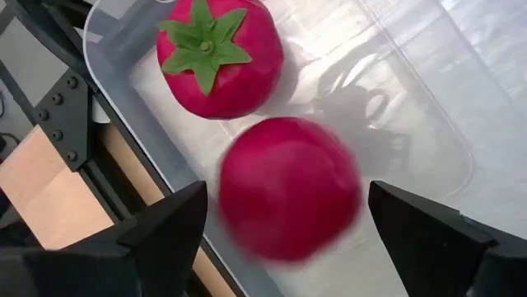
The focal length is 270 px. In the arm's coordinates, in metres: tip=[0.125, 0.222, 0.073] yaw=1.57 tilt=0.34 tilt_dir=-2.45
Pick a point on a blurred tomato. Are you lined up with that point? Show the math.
Blurred tomato: pixel (287, 189)
Going straight down, the gripper lands at: (293, 191)
Error right in the image ≈ -0.003 m
Error up in the image ≈ 0.001 m
Image right, in the arm's axes = (cos(yaw), sin(yaw)) = (cos(1.57), sin(1.57)) = (0.001, 1.000)
Image up, in the arm's axes = (-sin(yaw), cos(yaw)) = (-1.000, 0.001)
Move = error right × image right + error up × image up = -0.003 × (0.001, 1.000) + 0.001 × (-1.000, 0.001) = (-0.001, -0.003) m
Goal = tip + move = (0.125, 0.222) + (-0.001, -0.003) = (0.124, 0.219) m
Length of the move = √((-0.001)² + (-0.003)²) = 0.003 m
Lined up (within 0.02 m)? 0.003 < 0.02, so yes
